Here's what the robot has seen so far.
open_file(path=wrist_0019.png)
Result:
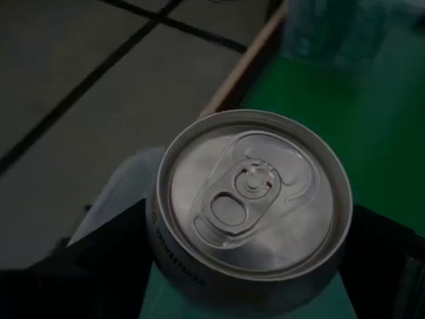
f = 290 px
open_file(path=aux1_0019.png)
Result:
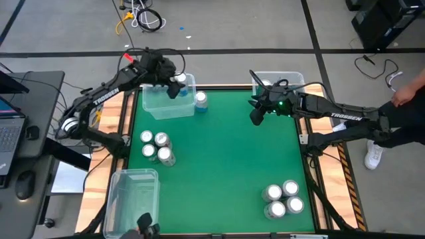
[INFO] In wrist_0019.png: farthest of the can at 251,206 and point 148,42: point 148,42
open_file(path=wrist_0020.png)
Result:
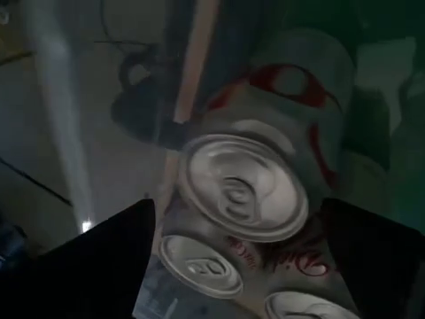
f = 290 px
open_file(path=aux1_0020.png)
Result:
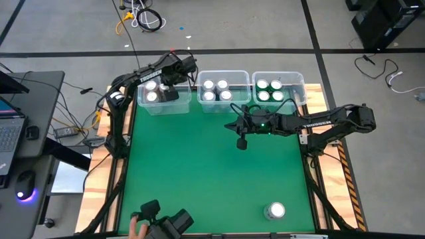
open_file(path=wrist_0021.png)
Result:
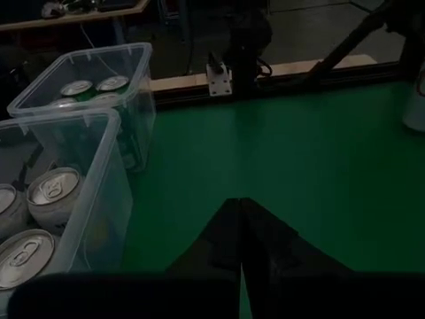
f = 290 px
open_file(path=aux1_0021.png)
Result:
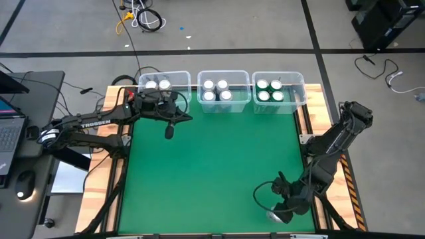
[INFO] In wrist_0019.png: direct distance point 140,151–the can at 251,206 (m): 1.36
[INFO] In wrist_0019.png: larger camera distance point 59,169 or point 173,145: point 59,169
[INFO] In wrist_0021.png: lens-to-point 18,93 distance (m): 2.01
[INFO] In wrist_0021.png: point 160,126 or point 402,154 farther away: point 160,126
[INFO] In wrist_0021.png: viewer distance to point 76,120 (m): 0.38
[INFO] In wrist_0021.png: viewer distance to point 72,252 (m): 0.21
